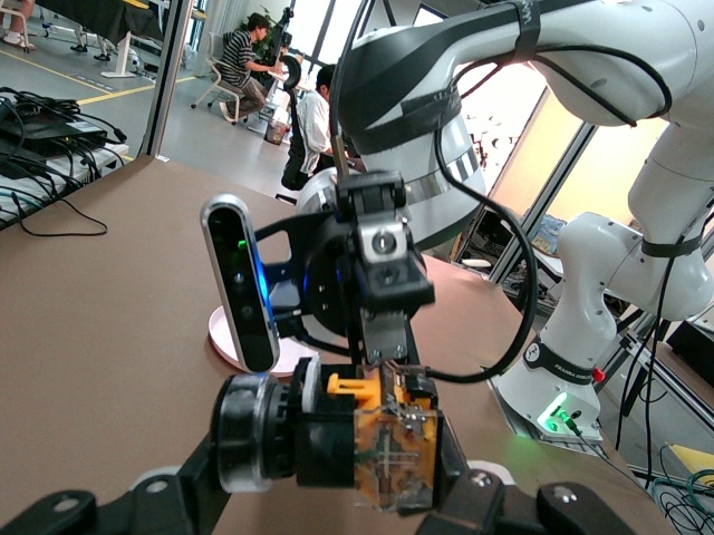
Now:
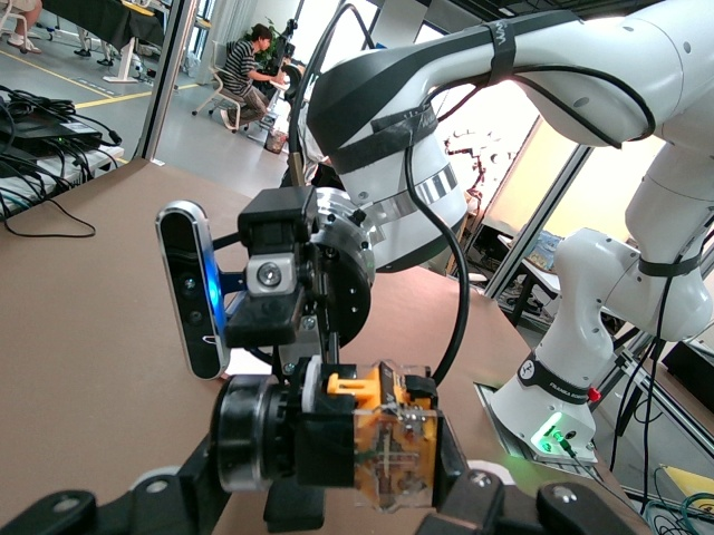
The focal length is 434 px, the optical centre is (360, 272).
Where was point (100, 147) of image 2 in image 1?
[106, 145]
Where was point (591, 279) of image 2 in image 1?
[595, 262]
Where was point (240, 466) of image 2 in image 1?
on the gripper
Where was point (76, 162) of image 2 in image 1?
[83, 161]
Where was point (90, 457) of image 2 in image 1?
[119, 445]
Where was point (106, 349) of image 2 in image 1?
[126, 343]
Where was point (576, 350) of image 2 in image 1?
[580, 332]
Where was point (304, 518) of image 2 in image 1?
moved
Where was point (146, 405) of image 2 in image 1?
[167, 395]
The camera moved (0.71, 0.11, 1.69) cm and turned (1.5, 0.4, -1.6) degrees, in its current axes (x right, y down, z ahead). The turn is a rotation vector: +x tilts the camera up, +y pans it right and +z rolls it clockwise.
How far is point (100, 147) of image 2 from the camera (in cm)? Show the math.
Same point in image 1: (106, 145)
Lens distortion: small
Corrected for the turn = (106, 145) rotated by (-1.5, -0.4, 1.6) degrees = (107, 150)
Disparity in x = 107 − 100 = 7 px, too small to triangulate
Estimated depth ≈ 112.6 cm
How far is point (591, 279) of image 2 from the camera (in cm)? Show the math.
Same point in image 1: (595, 262)
Lens distortion: small
Corrected for the turn = (595, 262) rotated by (-1.5, -0.4, 1.6) degrees = (591, 280)
Disparity in y = 280 − 279 = 1 px, too small to triangulate
Estimated depth ≈ 73.3 cm
